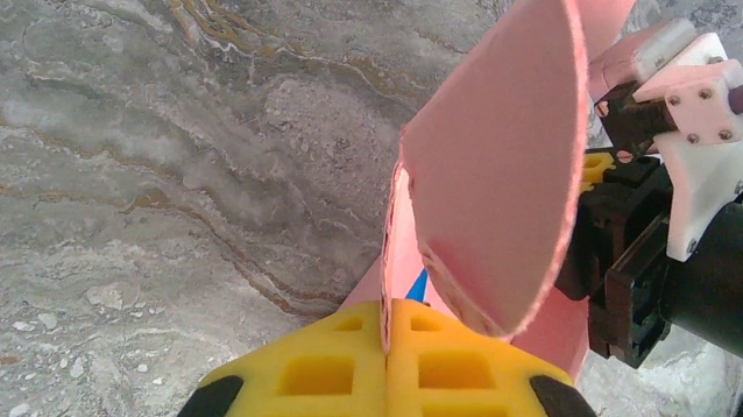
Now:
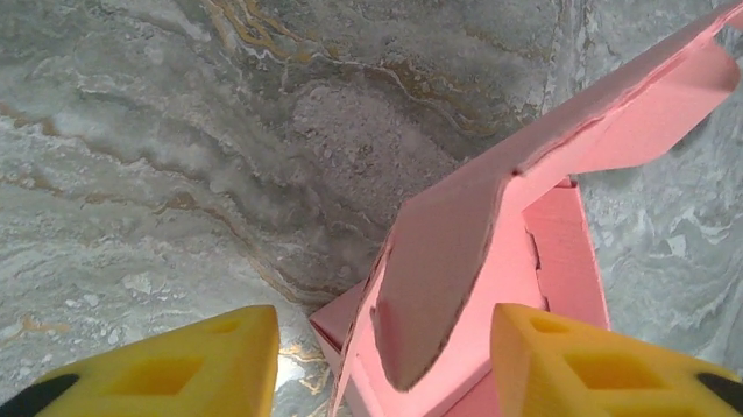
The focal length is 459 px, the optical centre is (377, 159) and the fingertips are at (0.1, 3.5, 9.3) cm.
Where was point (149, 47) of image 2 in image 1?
[108, 35]
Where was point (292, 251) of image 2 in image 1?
[281, 253]
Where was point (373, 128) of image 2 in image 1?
[346, 122]
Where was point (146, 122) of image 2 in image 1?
[107, 113]
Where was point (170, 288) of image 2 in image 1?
[145, 301]
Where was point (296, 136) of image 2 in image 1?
[270, 129]
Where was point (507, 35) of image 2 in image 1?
[455, 38]
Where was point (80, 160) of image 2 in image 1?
[32, 152]
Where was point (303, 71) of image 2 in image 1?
[270, 65]
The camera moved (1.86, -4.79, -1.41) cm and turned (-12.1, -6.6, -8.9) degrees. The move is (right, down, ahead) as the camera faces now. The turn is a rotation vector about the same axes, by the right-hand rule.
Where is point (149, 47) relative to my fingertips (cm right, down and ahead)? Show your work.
Same point in image 1: (108, 35)
Lens distortion: small
Without the rotation = (108, 35) rotated by (12.1, 6.6, 8.9) degrees = (184, -105)
Shift in y = -105 − 47 = -152 px
Pixels from centre = -105 − 159 = -264 px
Depth = (focal length × move down − pixels from centre × move ahead) ÷ shift = (459 × (-4.79) − (-264) × (-1.41)) ÷ (-152) = (-2198.61 − 372.24) ÷ (-152) = -2570.85 ÷ (-152) = 16.9 cm
Right of the camera = (x − centre x) × depth ÷ focal length = (149 − 377) × 16.9 ÷ 459 = -8.4 cm
Down from the camera = (y − centre y) × depth ÷ focal length = (47 − 159) × 16.9 ÷ 459 = -4.1 cm
Offset = (right, down, depth) − fingertips = (-8.4, -4.1, 16.9) − (0.1, 3.5, 9.3) = (-8.5, -7.6, 7.6) cm
Would the fingertips close on that exact spot? no
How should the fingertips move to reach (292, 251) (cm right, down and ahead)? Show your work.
Same point in image 1: (281, 253)
Lens distortion: small
Without the rotation = (281, 253) rotated by (12.1, 6.6, 8.9) degrees = (331, 143)
Shift in y = 143 − 251 = -108 px
Pixels from centre = 143 − 159 = -16 px
Depth = (focal length × move down − pixels from centre × move ahead) ÷ shift = (459 × (-4.79) − (-16) × (-1.41)) ÷ (-108) = (-2198.61 − 22.56) ÷ (-108) = -2221.17 ÷ (-108) = 20.6 cm
Right of the camera = (x − centre x) × depth ÷ focal length = (292 − 377) × 20.6 ÷ 459 = -3.8 cm
Down from the camera = (y − centre y) × depth ÷ focal length = (251 − 159) × 20.6 ÷ 459 = 4.1 cm
Offset = (right, down, depth) − fingertips = (-3.8, 4.1, 20.6) − (0.1, 3.5, 9.3) = (-3.9, 0.6, 11.3) cm
Would the fingertips close on that exact spot? no
